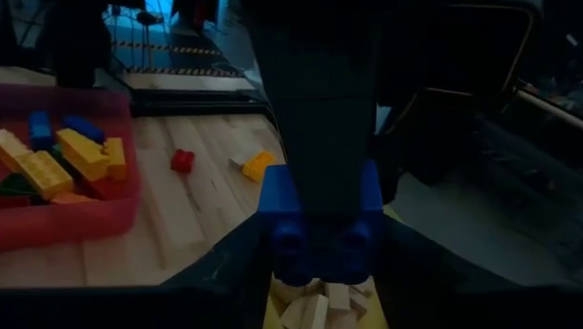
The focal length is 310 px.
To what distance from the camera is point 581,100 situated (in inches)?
96.56

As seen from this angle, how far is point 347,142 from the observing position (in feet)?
0.26

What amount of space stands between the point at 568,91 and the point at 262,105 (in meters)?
3.00

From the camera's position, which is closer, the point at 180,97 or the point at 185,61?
the point at 180,97

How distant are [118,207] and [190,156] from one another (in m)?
0.17

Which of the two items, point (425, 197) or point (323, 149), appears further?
point (425, 197)

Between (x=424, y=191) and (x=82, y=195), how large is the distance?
2371mm

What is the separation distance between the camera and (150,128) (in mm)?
568

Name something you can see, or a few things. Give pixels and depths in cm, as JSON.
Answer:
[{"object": "small blue studded brick", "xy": [318, 228], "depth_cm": 8.3}]

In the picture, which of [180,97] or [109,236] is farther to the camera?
[180,97]

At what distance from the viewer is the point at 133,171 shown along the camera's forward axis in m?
0.41

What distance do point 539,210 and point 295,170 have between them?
339.4 centimetres

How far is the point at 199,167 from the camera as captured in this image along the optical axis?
1.709 ft

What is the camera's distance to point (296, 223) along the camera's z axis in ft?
0.27

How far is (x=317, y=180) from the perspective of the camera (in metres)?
0.08

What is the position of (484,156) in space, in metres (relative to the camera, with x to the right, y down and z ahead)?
(2.039, -0.081, 3.256)

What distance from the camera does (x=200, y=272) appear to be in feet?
0.21

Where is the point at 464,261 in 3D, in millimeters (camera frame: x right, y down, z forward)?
(39, 22, 69)
